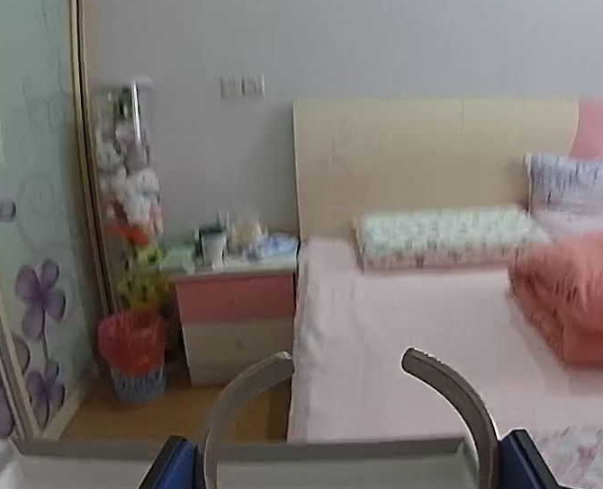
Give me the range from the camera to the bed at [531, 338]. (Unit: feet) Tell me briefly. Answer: Looks like 4.0 ft.
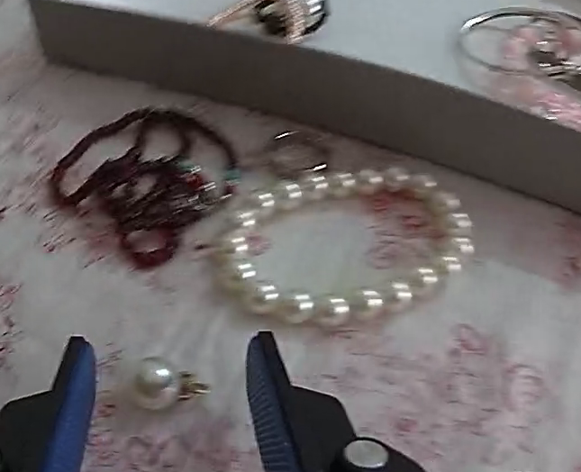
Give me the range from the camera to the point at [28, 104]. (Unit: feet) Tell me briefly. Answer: Looks like 0.7 ft.
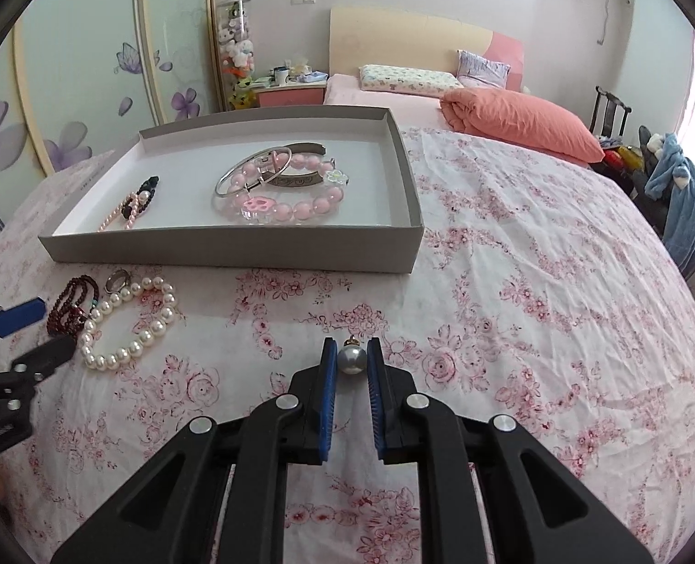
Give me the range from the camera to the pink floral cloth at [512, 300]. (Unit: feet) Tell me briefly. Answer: Looks like 0.5 ft.
